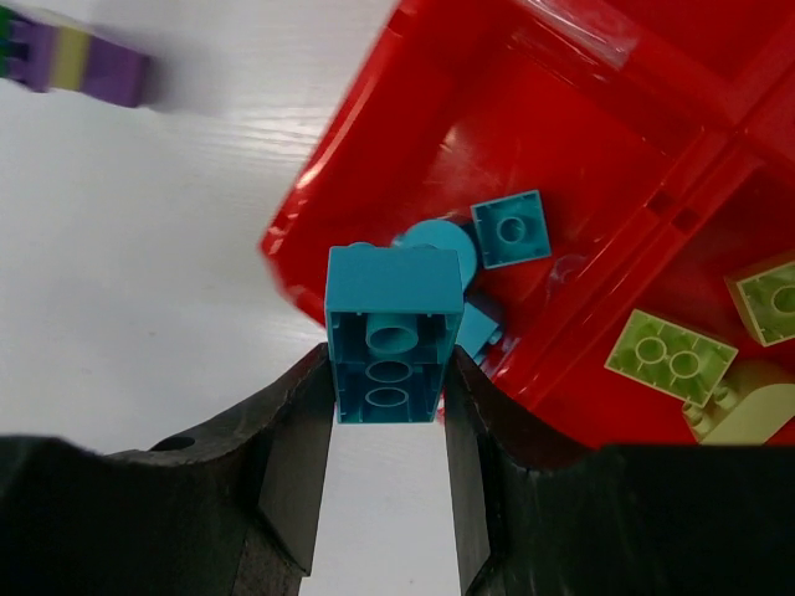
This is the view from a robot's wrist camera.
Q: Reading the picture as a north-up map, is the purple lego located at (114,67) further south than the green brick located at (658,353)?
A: No
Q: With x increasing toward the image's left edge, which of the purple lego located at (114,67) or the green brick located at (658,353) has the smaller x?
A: The green brick
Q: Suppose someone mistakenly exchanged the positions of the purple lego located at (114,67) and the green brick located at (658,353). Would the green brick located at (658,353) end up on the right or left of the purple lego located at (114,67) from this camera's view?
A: Left
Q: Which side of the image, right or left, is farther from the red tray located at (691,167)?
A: Left
